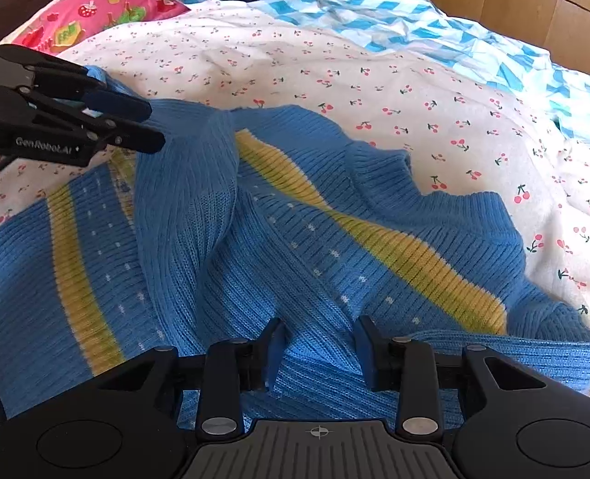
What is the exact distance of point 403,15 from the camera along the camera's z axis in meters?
0.72

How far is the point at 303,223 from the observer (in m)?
0.20

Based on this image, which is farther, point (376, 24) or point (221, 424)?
point (376, 24)

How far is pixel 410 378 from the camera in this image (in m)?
0.07

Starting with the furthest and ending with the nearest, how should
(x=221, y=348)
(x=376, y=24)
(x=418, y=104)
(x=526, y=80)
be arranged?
(x=376, y=24) > (x=526, y=80) > (x=418, y=104) > (x=221, y=348)

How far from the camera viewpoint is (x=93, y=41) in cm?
51.9

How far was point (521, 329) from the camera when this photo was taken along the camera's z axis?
148 millimetres

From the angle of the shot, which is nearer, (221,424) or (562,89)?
(221,424)

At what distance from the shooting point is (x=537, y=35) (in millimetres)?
1331

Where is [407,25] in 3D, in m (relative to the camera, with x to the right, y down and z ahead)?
(0.237, -0.469, 0.613)

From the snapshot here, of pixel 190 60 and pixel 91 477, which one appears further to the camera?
pixel 190 60

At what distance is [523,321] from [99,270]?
24.1cm

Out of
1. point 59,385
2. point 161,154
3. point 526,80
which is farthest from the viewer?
point 526,80

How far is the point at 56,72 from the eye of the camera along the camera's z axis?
6.84 inches

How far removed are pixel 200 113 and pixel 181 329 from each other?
230mm

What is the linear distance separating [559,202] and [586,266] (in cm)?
6.2

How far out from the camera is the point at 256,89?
356 millimetres

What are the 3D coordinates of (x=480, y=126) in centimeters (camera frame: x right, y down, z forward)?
(17.7, -11.1, 28.4)

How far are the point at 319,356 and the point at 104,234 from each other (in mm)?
155

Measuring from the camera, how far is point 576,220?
0.23 metres

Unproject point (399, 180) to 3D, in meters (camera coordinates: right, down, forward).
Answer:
(0.069, -0.040, 0.220)

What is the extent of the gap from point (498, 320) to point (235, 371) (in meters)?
0.14
